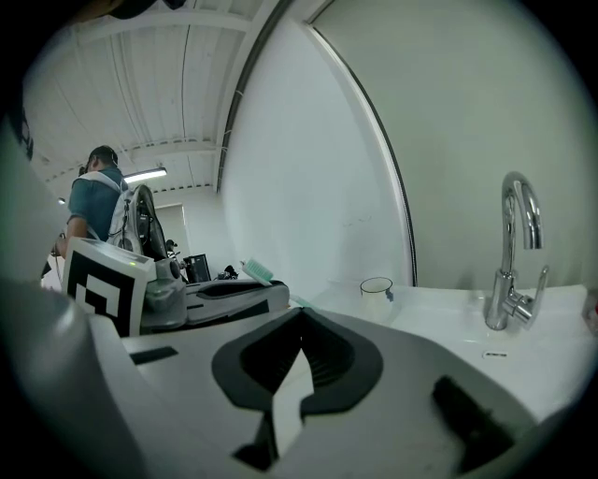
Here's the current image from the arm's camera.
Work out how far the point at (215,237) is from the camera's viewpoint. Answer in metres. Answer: Roughly 3.164 m.
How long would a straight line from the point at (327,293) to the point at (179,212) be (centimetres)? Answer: approx 406.3 cm
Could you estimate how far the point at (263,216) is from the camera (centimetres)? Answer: 101.1 cm from the camera.
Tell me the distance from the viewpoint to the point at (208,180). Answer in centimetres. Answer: Depth: 304.0 cm.
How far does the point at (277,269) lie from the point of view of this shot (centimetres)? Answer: Estimated at 96.3 cm.
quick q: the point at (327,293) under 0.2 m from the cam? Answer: No
